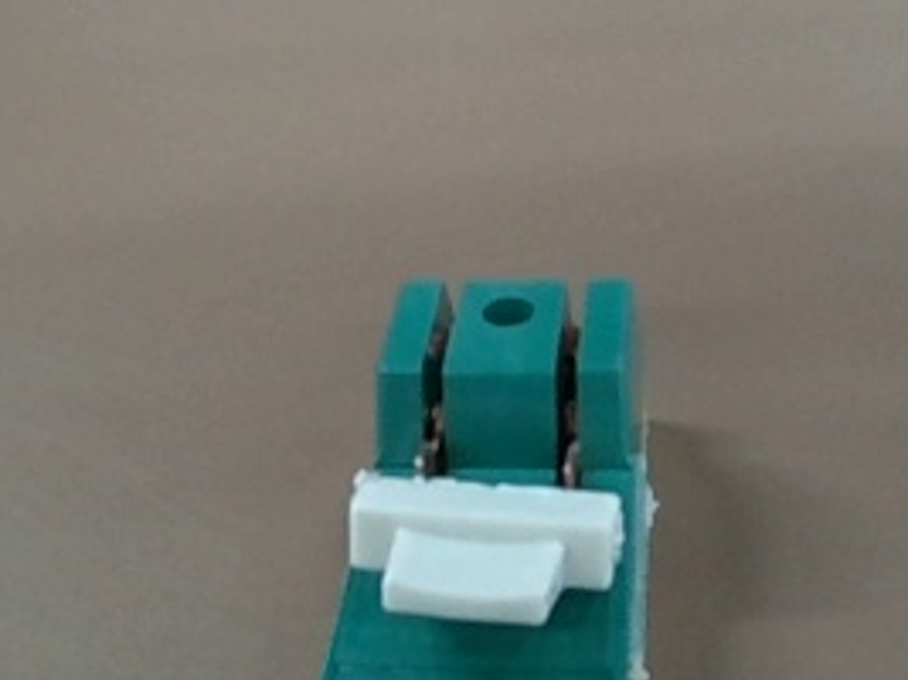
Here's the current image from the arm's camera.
<question>The white lever seen at (491, 549): how long?</question>
<answer>3.7 cm</answer>
